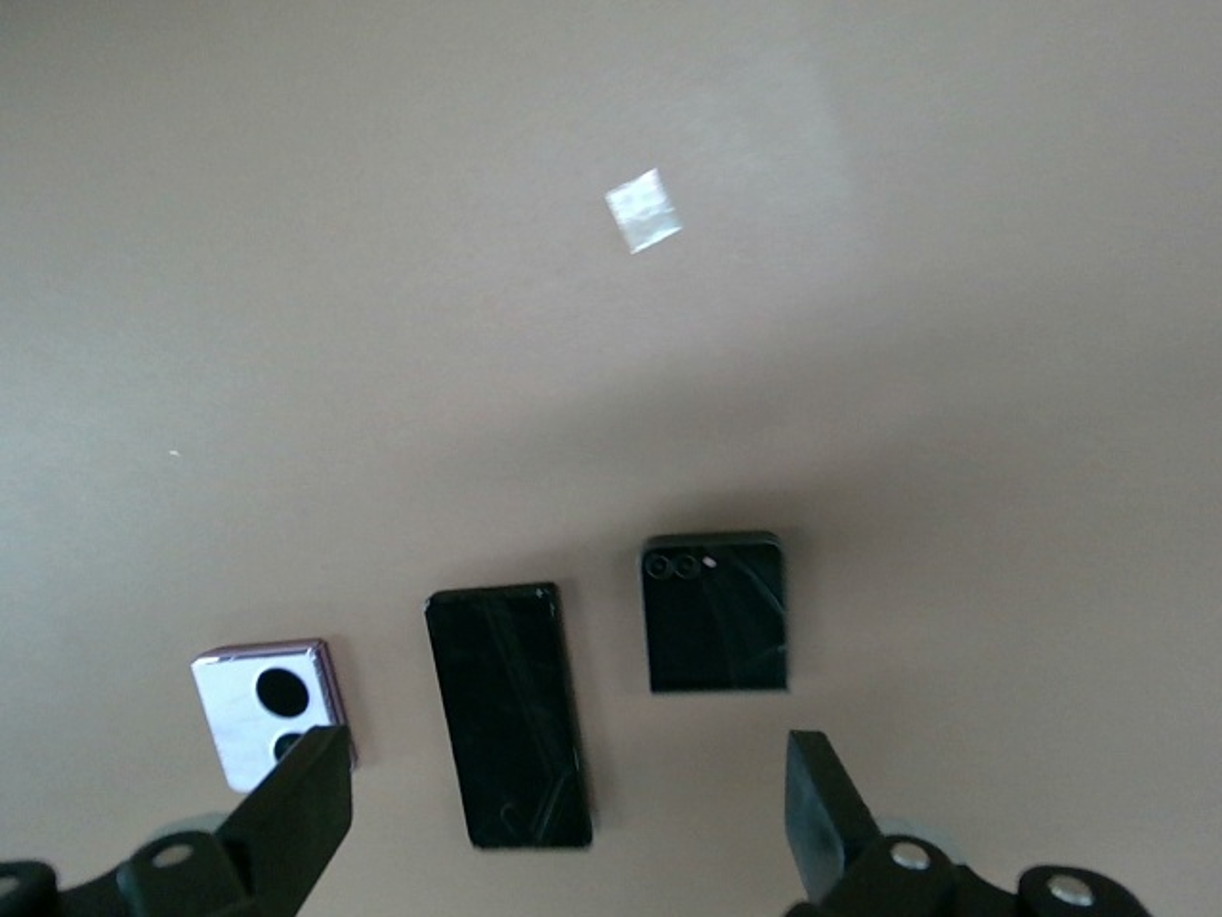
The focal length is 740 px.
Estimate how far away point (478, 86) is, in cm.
33.4
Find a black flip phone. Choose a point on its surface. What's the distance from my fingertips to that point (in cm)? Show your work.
Where the fingertips would meet: pixel (570, 746), depth ≈ 16.4 cm
Black flip phone: pixel (499, 640), depth ≈ 39.2 cm
Forward = object depth - fingertip depth = 39.2 - 16.4 = 22.8 cm
Right of the fingertips ≈ -5.2 cm
Down from the fingertips ≈ 3.0 cm
Total distance = sqrt(forward^2 + right^2 + down^2) = sqrt(22.8^2 + (-5.2)^2 + 3.0^2) = 23.6 cm
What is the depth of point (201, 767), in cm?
44.7
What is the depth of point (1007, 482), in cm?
35.2
